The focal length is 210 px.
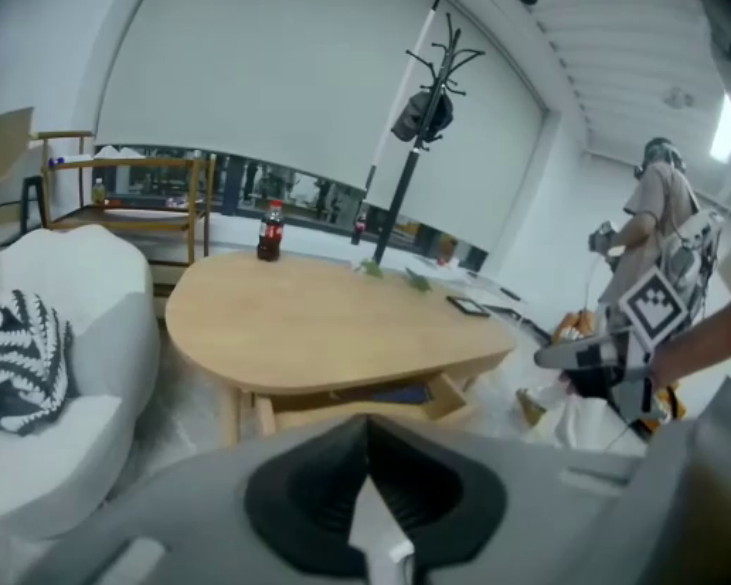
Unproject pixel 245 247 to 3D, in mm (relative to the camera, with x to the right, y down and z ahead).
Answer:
(-643, -252, 1054)

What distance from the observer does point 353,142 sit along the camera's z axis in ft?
3.869

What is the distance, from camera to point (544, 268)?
249.6cm

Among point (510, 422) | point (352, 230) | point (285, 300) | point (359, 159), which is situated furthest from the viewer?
point (352, 230)

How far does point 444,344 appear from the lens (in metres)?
0.428

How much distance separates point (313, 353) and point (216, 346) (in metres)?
0.129

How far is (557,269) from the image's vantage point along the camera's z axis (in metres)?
2.473

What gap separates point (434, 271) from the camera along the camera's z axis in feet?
5.650

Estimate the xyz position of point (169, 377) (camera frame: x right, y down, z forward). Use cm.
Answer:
(-65.4, 27.5, 52.6)

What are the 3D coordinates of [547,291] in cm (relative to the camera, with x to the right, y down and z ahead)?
(274.1, -5.7, 267.3)

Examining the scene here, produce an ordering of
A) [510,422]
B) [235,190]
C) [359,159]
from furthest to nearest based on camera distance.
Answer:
[359,159] > [235,190] > [510,422]

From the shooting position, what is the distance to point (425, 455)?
64mm

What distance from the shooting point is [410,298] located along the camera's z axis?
2.018ft

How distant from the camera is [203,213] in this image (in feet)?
2.497

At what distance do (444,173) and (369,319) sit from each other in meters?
1.621

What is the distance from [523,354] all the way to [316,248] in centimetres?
197.2

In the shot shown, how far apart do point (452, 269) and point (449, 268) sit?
0.121 ft

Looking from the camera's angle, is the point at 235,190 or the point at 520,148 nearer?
the point at 235,190

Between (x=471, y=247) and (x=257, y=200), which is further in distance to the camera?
(x=471, y=247)

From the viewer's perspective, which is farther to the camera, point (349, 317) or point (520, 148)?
point (520, 148)

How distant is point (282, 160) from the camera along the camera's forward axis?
1.078m

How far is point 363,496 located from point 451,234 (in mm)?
1997

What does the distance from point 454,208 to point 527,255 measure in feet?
4.377
